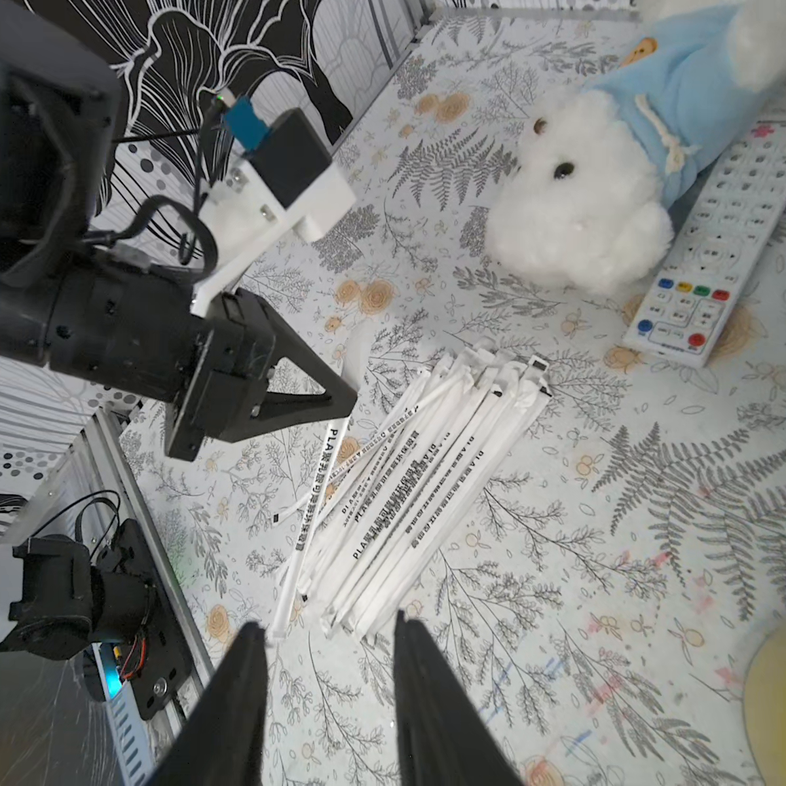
<question>With 0.15 metres more along my pointing direction, would I still be short of the long remote at 714,255? (Y/N)</question>
<answer>Y</answer>
<question>Does the long remote at 714,255 lie on the left-hand or right-hand side of the gripper?</question>
<answer>Right</answer>
<question>How big is the gap between the gripper tips and the soft toy?</question>
<answer>0.336 metres</answer>
<question>Homework: in the wrist camera image, how far above or below the gripper axis is the long remote at 714,255?</question>
<answer>Up by 0.032 metres</answer>
